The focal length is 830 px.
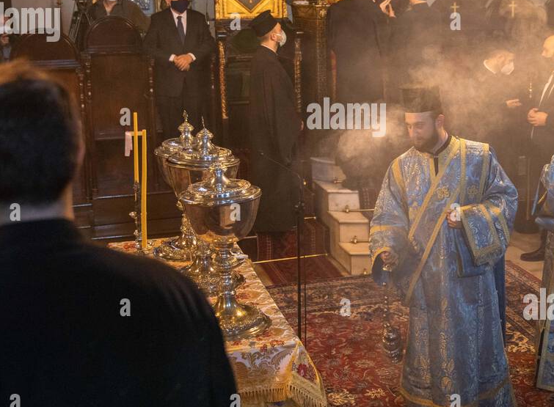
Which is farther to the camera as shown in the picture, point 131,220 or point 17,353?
point 131,220

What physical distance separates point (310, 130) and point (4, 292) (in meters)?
7.28

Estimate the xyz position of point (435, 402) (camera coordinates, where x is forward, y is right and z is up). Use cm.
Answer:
(428, 81, -102)

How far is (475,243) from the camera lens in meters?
4.14

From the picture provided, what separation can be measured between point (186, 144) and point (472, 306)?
5.51ft

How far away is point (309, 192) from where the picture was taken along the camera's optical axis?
810cm

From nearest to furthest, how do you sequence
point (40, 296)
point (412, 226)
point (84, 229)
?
1. point (40, 296)
2. point (412, 226)
3. point (84, 229)

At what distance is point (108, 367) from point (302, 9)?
7.79m

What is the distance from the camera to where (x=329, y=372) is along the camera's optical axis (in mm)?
5316

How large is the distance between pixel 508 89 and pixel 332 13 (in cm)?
187

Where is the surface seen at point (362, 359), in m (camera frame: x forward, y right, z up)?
(5.48, 0.56, -1.02)

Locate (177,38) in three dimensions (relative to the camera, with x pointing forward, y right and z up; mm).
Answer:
(8416, -995, 1664)

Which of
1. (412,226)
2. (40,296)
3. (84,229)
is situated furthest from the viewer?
(84,229)

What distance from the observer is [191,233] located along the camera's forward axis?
4.11m

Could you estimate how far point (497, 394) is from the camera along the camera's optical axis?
172 inches

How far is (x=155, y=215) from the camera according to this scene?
26.8ft

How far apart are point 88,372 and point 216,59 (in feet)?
23.8

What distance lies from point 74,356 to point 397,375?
3.83 meters

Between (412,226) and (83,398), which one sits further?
(412,226)

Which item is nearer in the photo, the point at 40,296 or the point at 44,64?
the point at 40,296

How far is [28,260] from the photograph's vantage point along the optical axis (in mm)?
1611

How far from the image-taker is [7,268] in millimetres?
1604

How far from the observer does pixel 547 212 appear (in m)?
4.82
